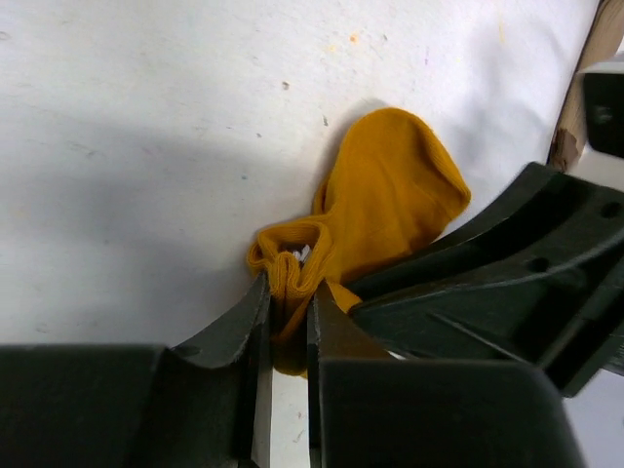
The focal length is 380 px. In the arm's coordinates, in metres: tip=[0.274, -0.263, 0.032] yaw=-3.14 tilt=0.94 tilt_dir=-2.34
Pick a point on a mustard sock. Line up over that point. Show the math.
Mustard sock: at (393, 190)
Spot straight below the gripper: (261, 267)
Gap right in the image ≈ 0.070 m
Gap up in the image ≈ 0.029 m
Image right, in the arm's axes = (cos(yaw), sin(yaw)) = (cos(-3.14), sin(-3.14)) = (-1.000, -0.002)
Image up, in the arm's axes = (-sin(yaw), cos(yaw)) = (0.002, -1.000)
Move = gap right * image right + gap up * image up = 0.070 * (-1.000, -0.002) + 0.029 * (0.002, -1.000) = (-0.070, -0.029) m
Goal = tip + move = (0.274, -0.263) + (-0.070, -0.029) = (0.204, -0.292) m
Distance to move = sqrt((-0.070)^2 + (-0.029)^2) = 0.076 m
Lined up before the move (within 0.02 m)? 0.076 >= 0.02, so no
